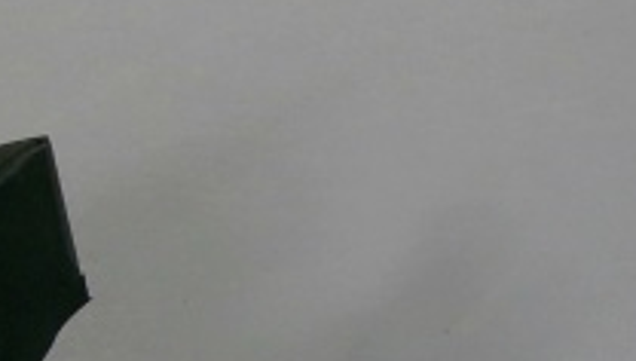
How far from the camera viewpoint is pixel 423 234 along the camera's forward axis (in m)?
0.181

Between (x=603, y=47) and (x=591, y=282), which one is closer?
(x=591, y=282)

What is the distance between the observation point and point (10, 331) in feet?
0.256

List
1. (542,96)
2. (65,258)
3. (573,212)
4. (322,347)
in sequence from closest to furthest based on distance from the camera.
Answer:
(65,258) < (322,347) < (573,212) < (542,96)

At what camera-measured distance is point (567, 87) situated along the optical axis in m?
0.211

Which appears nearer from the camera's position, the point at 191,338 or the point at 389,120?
the point at 191,338

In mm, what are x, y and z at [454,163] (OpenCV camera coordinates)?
(40, -5, 194)

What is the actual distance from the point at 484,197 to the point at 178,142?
0.295 feet

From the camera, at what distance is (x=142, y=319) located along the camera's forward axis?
6.62 inches

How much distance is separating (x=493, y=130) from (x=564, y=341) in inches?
2.69

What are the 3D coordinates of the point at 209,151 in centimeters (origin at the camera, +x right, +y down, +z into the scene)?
(-3.1, -0.8, 19.6)

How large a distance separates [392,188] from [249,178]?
41mm

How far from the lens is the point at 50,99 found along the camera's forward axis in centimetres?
20.7

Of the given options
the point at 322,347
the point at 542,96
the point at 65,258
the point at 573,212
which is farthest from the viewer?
the point at 542,96

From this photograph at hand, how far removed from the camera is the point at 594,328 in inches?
6.53

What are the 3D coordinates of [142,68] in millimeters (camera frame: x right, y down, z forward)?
(-54, -34, 214)

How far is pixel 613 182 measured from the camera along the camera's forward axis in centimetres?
19.1

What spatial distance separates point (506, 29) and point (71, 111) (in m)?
0.142

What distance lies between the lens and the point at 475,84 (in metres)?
0.211

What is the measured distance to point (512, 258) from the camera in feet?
0.581

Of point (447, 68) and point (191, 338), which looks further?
point (447, 68)
